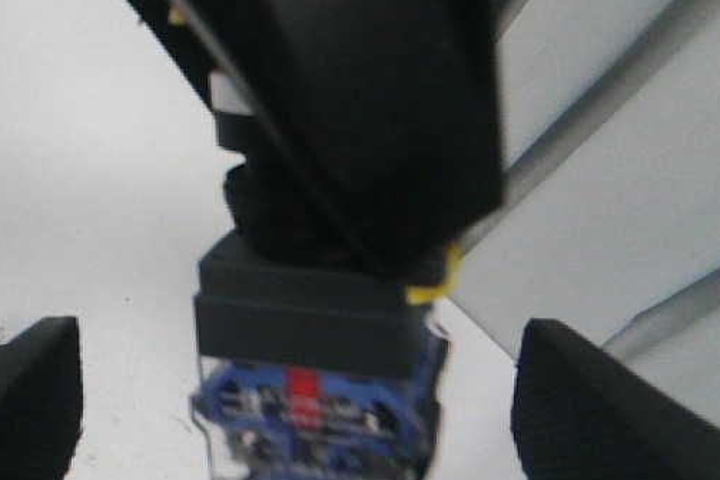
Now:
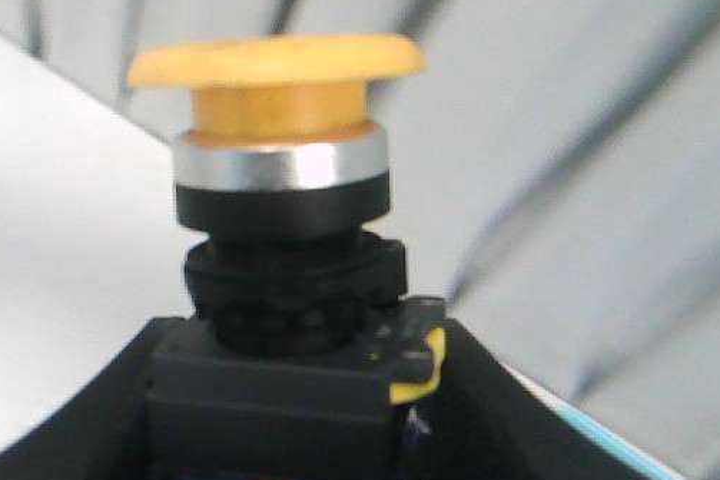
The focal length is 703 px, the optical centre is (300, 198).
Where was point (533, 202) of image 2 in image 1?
[684, 300]
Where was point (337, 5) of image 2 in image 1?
[526, 70]
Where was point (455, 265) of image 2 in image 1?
hidden
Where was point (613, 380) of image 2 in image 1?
out of view
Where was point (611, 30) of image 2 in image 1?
out of view
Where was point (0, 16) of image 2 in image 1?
hidden
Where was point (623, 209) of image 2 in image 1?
out of view
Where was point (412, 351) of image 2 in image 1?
on the gripper
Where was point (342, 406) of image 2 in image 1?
on the gripper
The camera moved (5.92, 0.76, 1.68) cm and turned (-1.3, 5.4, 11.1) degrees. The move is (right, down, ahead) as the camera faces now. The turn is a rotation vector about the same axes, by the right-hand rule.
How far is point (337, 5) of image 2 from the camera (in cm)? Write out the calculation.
Same point in image 1: (526, 70)
Lens distortion: small
Without the rotation = (526, 70) rotated by (1.3, -5.4, -11.1) degrees = (427, 23)
Disparity in x = 427 - 337 = 90 px
Pixels from centre = 427 - 300 = 127 px
Depth = (focal length * move right - pixels from centre * move ahead) / disparity = (703 * 5.92 - 127 * 1.68) / 90 = (4161.76 - 213.36) / 90 = 3948.4 / 90 = 43.9 cm
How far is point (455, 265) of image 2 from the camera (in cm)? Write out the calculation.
Same point in image 1: hidden, so can't triangulate
Depth: about 53.4 cm
